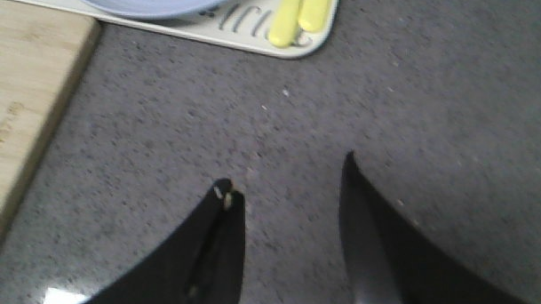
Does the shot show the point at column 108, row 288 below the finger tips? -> Yes.
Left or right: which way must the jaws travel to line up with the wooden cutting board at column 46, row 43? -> Left, I think.
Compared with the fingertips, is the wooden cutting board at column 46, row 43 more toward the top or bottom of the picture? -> The wooden cutting board at column 46, row 43 is nearer the top of the picture than the fingertips.
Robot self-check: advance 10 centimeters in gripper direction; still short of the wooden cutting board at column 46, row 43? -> yes
